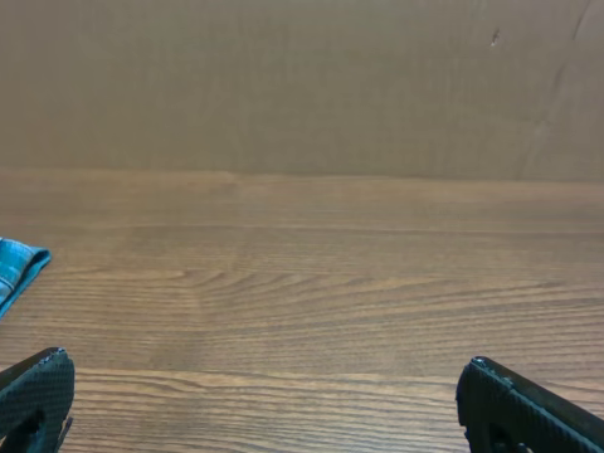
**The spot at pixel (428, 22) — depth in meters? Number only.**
0.523

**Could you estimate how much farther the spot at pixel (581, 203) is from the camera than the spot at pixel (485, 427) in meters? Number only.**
0.498

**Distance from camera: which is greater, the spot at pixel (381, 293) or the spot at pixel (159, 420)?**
spot at pixel (381, 293)

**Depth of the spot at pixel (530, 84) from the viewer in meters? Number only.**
0.573

